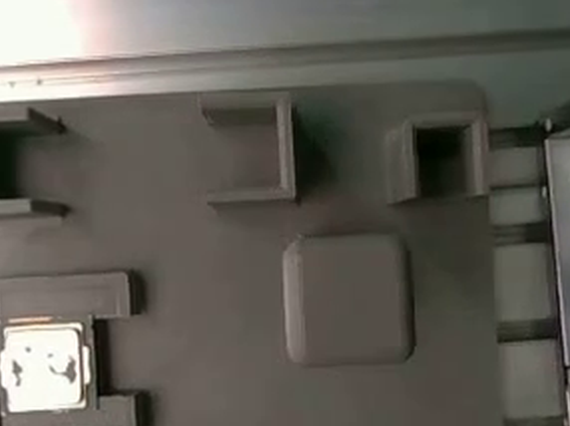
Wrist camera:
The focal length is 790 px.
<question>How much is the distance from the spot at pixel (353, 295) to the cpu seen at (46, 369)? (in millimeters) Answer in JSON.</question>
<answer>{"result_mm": 170}</answer>
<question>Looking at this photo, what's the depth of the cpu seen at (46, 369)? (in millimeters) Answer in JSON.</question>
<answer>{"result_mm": 304}</answer>
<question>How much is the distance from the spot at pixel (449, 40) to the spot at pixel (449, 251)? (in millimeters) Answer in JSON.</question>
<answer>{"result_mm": 88}</answer>
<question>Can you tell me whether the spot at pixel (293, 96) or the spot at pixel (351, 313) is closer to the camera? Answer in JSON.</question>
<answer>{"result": "spot at pixel (351, 313)"}</answer>
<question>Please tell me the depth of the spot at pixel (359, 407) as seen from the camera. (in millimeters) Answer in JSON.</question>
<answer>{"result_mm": 316}</answer>
